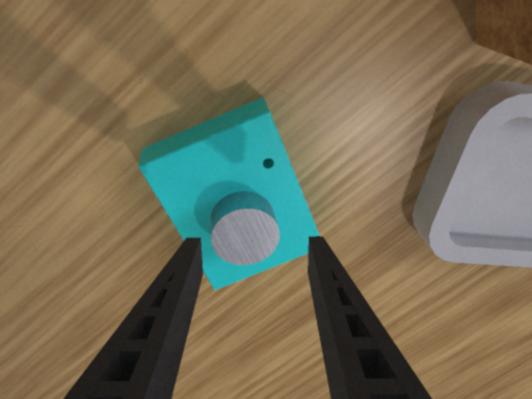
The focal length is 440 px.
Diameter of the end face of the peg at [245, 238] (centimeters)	2.5 cm
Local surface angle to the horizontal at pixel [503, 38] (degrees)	90 degrees
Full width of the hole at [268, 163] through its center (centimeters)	0.4 cm
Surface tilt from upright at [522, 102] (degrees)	90 degrees
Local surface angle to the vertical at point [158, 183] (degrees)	90 degrees
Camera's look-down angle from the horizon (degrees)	59 degrees
